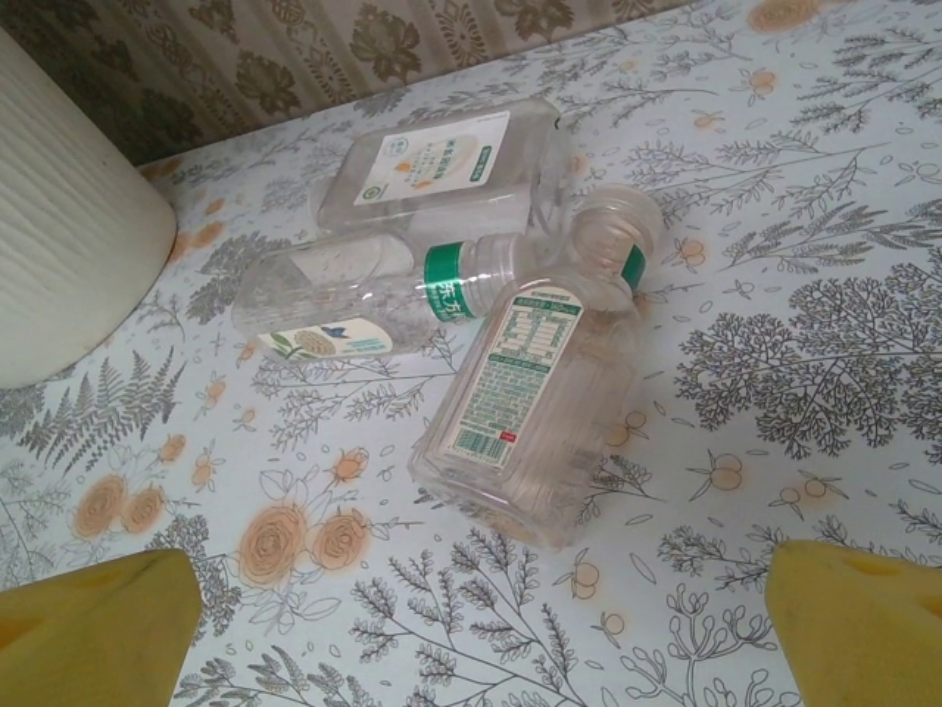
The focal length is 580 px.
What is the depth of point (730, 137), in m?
0.319
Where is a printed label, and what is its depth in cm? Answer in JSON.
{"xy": [351, 338], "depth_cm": 30.1}
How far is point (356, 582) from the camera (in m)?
0.260
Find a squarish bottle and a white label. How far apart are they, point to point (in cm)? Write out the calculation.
Squarish bottle: at (511, 448), depth ≈ 20.0 cm
White label: at (540, 317), depth ≈ 22.5 cm
Difference across the image ≈ 4.9 cm
Depth difference = 22.5 - 20.0 = 2.5 cm
Distance = √(difference across the image² + depth difference²) = √(4.9² + 2.5²) = 5.5 cm
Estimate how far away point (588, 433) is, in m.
0.217
